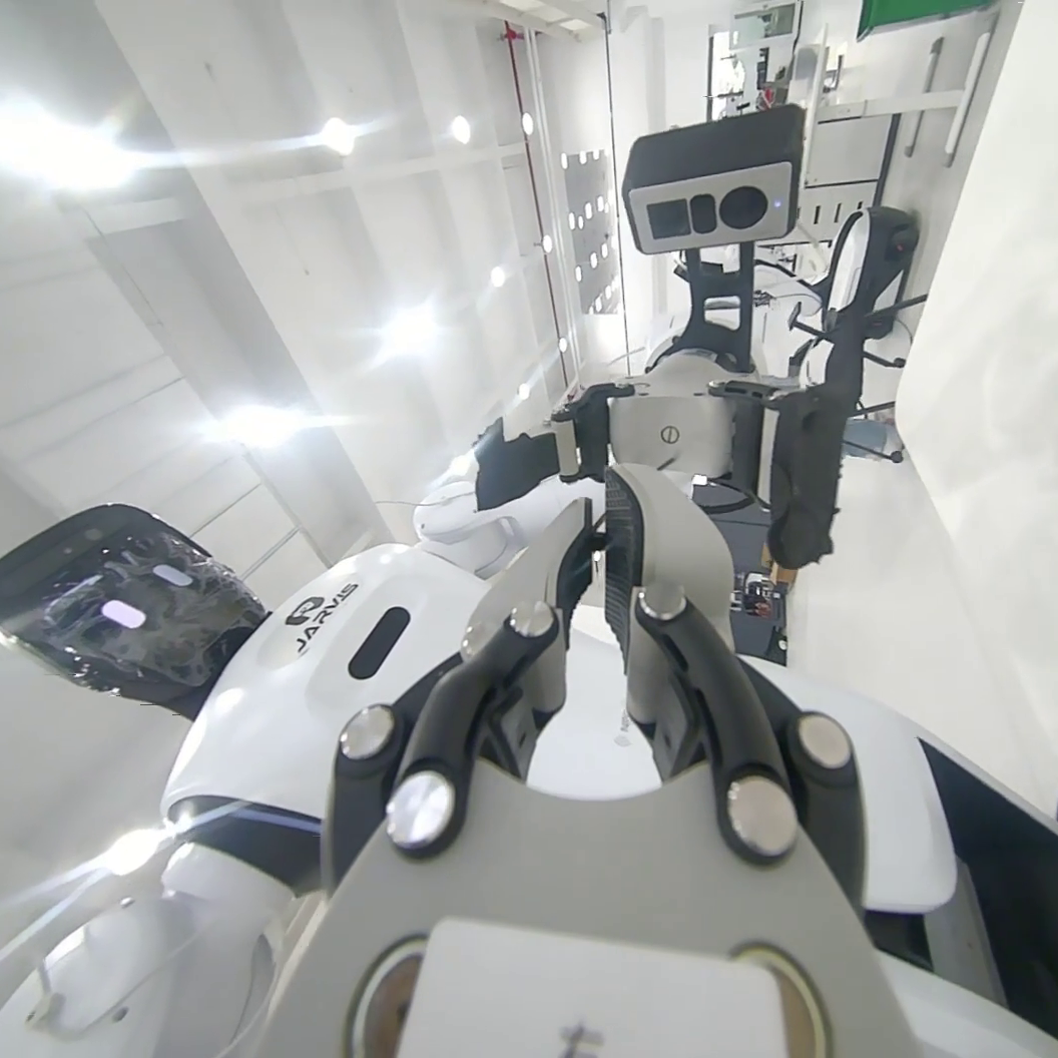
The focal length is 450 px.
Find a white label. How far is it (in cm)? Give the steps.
Location: (497, 990)
Edge pixels: (417, 988), (776, 988)
Size in pixels = 776 - 417 = 359 px
Real size ≈ 3.6 cm
Distance from the camera = focal length × real size / size in pixels = 450 × 3.6 / 359 = 4.5 cm
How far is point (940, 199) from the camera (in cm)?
208.9
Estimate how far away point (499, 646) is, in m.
0.08
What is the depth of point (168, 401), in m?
3.01
